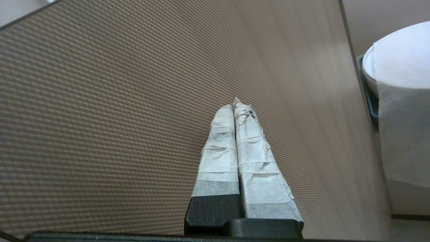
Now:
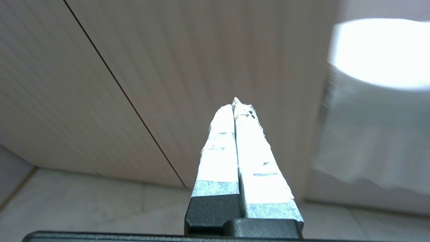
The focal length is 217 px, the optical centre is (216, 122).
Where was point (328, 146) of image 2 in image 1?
[394, 153]
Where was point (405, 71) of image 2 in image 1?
out of view
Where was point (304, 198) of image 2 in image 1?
[389, 212]
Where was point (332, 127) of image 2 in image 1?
[391, 134]
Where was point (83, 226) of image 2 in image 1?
out of view
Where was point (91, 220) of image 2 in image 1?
out of view
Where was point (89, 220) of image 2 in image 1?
out of view
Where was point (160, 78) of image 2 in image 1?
hidden
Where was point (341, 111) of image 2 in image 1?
[394, 118]
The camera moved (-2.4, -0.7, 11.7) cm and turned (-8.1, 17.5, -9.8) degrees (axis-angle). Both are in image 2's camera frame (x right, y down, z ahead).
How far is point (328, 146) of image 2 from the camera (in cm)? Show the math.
Same point in image 1: (394, 153)
Lens distortion: small
Without the rotation = (394, 153) rotated by (8.1, -17.5, 9.8) degrees = (298, 139)
Disparity in x = 298 − 328 = -30 px
Pixels from centre = 298 − 216 = 82 px
Depth = (focal length × move right − pixels from centre × move ahead) / disparity = (217 × (-2.4) − 82 × 11.7) / (-30) = (-520.8 − 959.4) / (-30) = -1480.2 / (-30) = 49.3 cm
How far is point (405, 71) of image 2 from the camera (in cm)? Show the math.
Same point in image 1: out of view, so can't triangulate
Estimated depth ≈ 39.7 cm
